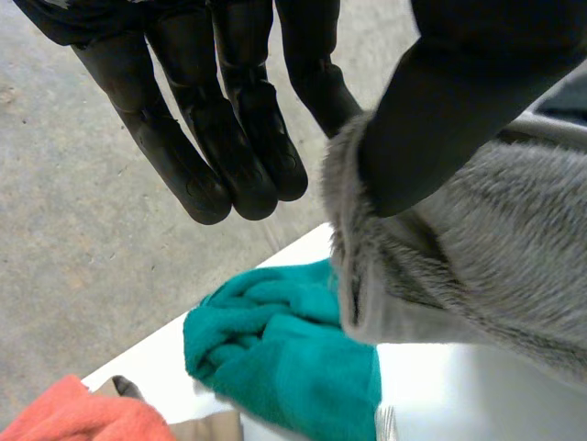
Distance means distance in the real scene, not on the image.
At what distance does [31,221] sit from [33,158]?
91 mm

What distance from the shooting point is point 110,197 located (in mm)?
555

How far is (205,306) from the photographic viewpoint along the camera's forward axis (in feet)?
1.45

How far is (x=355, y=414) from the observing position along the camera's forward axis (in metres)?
0.28

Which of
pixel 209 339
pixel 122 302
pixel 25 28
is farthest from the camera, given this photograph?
pixel 122 302

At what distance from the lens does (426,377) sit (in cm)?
31.6

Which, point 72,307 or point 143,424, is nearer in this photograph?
point 143,424

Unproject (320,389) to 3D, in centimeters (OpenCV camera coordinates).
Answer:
(2.2, 13.9, 30.1)

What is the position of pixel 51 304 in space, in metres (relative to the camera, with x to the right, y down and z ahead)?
(-0.369, 0.123, 0.542)

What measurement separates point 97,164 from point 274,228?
316 mm

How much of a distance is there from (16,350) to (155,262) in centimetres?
23.1

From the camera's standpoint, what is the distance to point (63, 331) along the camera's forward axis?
0.56 m

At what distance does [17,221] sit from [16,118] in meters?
0.14

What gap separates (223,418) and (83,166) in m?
0.41

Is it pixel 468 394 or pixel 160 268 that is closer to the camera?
pixel 468 394

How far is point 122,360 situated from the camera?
1.891 ft

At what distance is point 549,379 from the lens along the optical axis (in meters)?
0.28

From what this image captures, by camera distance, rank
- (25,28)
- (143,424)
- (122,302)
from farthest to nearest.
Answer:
(122,302), (25,28), (143,424)

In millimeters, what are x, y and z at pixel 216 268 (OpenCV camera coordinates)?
(-140, 82, 652)

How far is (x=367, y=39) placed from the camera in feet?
2.36

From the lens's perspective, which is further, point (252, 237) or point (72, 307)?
point (252, 237)

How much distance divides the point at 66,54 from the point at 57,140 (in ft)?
0.39

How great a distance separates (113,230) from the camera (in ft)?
1.85
